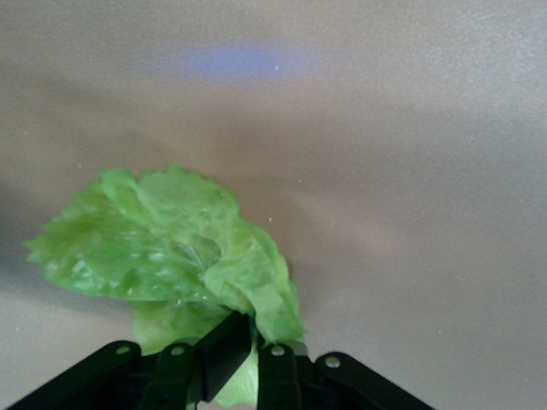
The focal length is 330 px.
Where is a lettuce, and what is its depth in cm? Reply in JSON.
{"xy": [162, 241], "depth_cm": 13.2}
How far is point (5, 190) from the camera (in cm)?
13.3
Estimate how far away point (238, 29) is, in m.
0.105
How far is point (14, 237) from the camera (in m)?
0.144
